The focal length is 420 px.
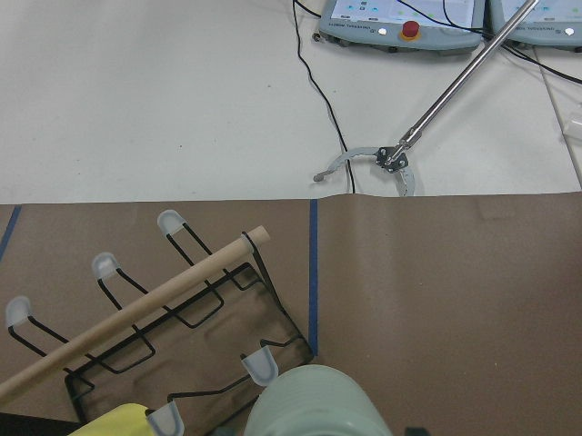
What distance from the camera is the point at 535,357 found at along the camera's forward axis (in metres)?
0.418

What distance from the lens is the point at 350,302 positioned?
45.2cm

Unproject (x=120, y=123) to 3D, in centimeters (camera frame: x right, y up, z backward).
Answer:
(-27.2, 15.5, -67.3)

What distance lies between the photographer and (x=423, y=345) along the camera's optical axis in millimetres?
427

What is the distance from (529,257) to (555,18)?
1.408ft

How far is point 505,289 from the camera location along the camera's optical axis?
0.452m

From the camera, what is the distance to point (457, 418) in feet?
1.292

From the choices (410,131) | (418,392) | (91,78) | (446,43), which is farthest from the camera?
(91,78)

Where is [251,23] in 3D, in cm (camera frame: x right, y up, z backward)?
(-7.2, 35.7, -76.3)

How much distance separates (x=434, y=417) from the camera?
39.5cm

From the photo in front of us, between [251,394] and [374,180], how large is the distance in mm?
294

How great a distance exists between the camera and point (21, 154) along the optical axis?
24.93 inches

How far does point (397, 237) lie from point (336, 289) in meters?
0.096

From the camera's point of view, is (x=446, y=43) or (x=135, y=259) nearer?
(x=135, y=259)

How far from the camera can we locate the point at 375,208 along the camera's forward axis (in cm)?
50.8

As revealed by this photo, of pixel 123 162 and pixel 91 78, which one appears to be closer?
pixel 123 162

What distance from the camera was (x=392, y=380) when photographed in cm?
41.3

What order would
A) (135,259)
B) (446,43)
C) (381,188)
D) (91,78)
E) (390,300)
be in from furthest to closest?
1. (91,78)
2. (446,43)
3. (381,188)
4. (135,259)
5. (390,300)

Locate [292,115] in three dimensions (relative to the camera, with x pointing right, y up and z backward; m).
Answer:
(0.001, 0.160, -0.646)

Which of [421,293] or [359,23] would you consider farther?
[359,23]

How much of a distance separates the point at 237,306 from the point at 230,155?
0.234m

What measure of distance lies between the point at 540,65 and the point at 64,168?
73.0 cm

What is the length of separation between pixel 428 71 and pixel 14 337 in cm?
66.9
